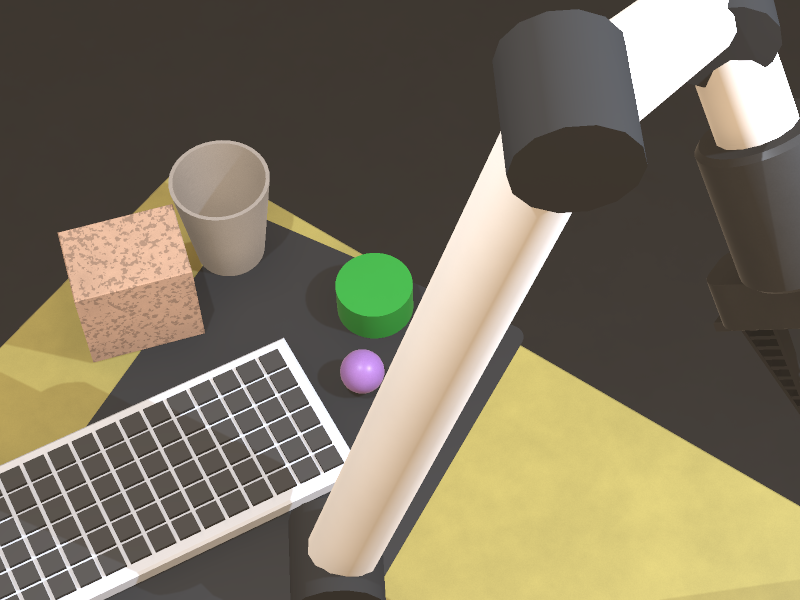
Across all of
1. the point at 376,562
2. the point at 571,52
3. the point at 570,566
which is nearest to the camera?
the point at 571,52

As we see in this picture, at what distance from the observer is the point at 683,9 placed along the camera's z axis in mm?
767

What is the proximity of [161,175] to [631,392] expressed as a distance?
25.83 inches

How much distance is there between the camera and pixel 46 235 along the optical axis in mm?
2152

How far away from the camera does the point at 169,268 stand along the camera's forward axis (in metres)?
1.280

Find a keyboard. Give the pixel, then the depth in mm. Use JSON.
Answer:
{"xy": [165, 479], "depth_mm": 1258}

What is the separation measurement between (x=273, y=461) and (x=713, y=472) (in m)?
0.321

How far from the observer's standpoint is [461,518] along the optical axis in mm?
1255

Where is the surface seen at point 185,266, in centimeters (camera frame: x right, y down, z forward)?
(-15.8, -2.5, 128.1)

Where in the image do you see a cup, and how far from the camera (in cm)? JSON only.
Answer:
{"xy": [222, 193], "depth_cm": 137.9}

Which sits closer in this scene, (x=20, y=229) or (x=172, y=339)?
(x=172, y=339)

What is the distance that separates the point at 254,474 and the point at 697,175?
3.535 feet

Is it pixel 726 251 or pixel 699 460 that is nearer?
pixel 699 460

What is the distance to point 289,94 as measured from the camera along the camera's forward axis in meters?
2.271

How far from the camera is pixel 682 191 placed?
2168mm

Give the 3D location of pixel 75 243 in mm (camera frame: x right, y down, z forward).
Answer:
(-241, -42, 1295)

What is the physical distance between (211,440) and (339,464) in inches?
3.80

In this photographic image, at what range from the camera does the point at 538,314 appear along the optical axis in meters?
2.070

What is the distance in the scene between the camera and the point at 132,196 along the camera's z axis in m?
2.183
